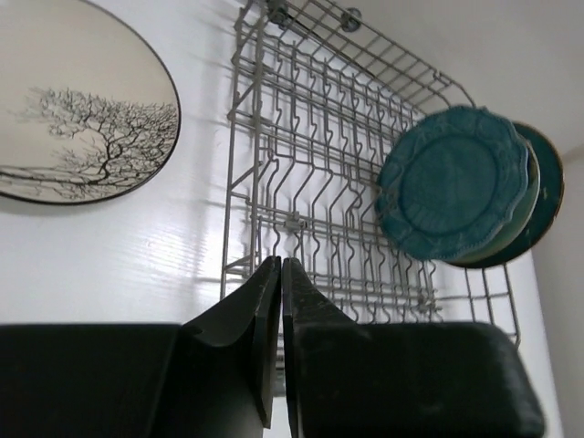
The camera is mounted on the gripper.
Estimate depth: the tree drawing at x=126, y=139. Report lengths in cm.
I'd say 34.0 cm.
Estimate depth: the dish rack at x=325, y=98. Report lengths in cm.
I'd say 53.2 cm.
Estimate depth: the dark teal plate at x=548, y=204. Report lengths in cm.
I'd say 41.1 cm.
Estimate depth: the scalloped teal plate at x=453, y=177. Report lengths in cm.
I'd say 45.2 cm.
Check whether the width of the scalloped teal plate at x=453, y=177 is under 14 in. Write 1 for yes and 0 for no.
1
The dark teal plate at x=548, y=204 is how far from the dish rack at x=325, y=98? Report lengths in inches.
Looks like 12.7 in.
